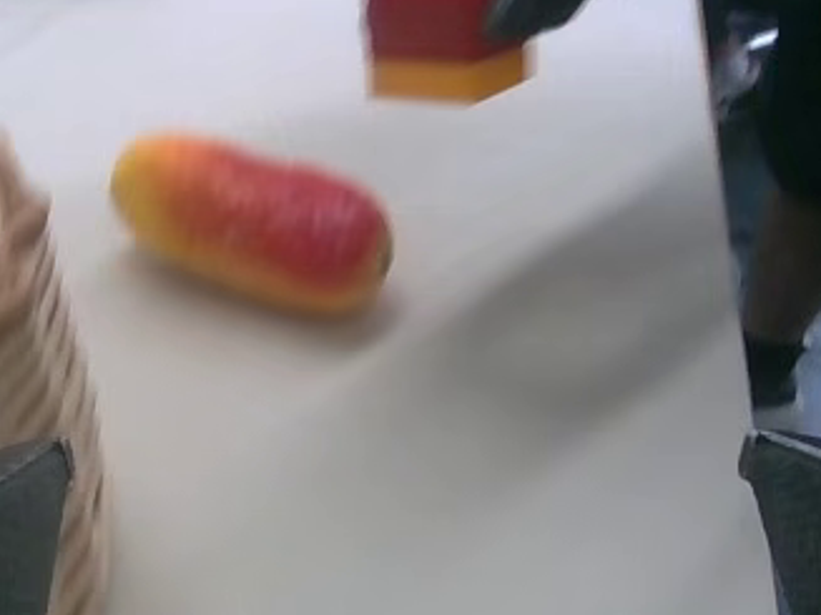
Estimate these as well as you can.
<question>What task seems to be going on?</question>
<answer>Probably picking up the fruit-like object</answer>
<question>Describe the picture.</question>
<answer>A blurry wrist-camera view shows a red and yellow elongated fruit-like object on a white table, with a woven basket at the left, a red and yellow block-like object at the top, and a person's leg in the background at the right.</answer>
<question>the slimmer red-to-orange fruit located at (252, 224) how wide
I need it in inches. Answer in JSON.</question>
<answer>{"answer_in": 1.9}</answer>
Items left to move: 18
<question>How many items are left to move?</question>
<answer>There are 18 items left to move.</answer>
